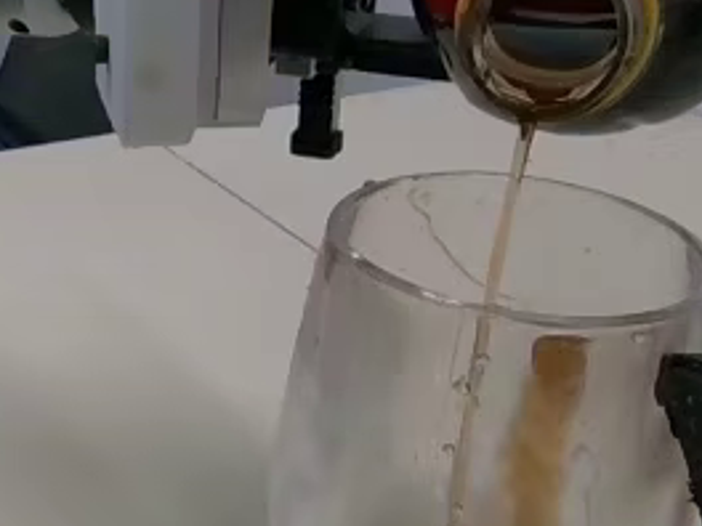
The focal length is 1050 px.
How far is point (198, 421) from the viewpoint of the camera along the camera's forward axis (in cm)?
42.1

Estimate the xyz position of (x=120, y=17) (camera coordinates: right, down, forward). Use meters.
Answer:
(-0.044, -0.047, 0.198)

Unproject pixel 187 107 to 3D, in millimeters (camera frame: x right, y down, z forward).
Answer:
(-32, -31, 205)

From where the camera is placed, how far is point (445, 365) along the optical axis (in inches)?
6.30

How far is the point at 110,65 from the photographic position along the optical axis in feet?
0.678

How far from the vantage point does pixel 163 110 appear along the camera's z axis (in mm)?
204

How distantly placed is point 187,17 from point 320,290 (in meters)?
0.061

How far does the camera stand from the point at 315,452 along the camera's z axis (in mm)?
180

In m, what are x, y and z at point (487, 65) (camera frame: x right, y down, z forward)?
(0.022, -0.032, 0.175)

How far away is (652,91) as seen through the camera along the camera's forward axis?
0.172 metres

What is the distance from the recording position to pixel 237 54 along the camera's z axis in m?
0.206

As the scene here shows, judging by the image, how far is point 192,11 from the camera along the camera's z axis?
196 mm

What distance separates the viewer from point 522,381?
0.156 m
